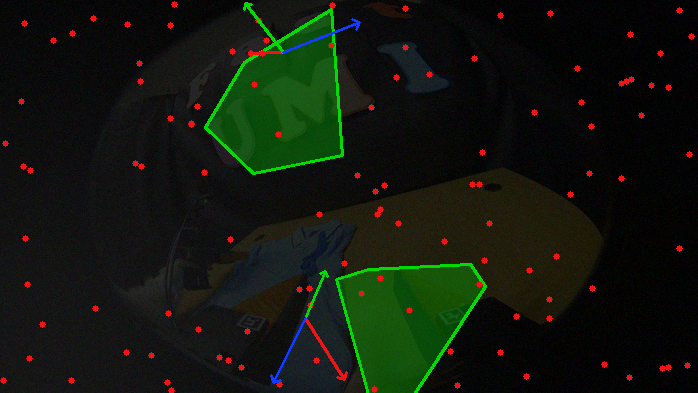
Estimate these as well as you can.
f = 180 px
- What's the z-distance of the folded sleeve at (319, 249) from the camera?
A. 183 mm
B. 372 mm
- B. 372 mm
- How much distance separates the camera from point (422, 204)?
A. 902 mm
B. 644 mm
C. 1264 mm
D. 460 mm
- D. 460 mm
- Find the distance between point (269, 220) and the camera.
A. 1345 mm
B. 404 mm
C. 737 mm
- C. 737 mm
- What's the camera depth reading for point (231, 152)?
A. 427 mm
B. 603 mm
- B. 603 mm
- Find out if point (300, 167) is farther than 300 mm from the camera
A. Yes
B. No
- A. Yes
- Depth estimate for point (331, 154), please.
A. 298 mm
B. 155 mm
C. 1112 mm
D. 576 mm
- D. 576 mm
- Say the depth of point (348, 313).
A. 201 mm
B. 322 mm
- A. 201 mm
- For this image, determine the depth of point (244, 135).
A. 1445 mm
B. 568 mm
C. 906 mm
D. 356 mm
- B. 568 mm
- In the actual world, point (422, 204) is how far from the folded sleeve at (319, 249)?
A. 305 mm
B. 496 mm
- A. 305 mm
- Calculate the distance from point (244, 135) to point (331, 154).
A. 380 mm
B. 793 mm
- A. 380 mm
